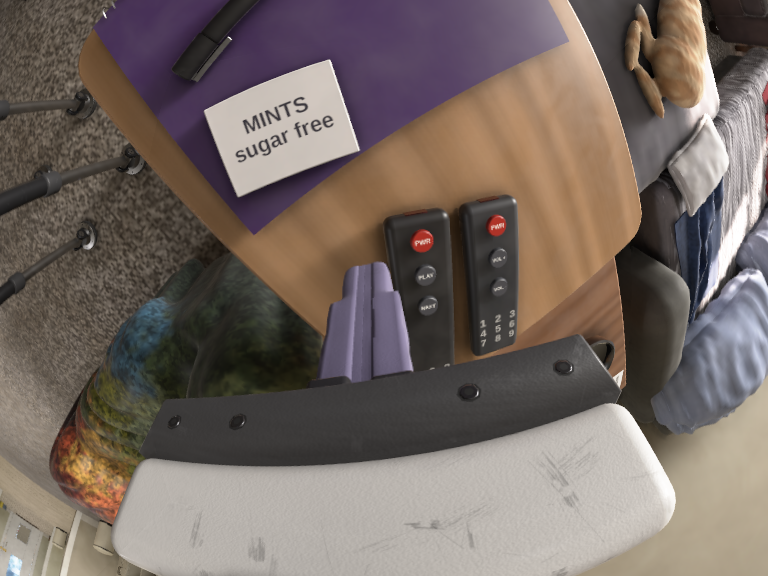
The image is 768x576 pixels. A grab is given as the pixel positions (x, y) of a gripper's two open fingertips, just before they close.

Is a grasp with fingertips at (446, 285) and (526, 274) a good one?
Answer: Yes

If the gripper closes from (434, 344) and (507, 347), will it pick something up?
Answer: No

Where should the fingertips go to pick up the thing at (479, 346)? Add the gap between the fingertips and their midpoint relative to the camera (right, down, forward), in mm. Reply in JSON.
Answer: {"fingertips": [[452, 290], [522, 269]], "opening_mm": 68, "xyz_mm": [90, -7, 259]}

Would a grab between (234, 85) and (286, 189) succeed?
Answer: Yes

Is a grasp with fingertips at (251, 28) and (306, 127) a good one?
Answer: No

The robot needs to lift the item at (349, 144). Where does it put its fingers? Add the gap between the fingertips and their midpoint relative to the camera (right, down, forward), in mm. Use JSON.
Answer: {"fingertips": [[261, 68], [304, 187]], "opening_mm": 82, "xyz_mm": [-62, -97, 167]}

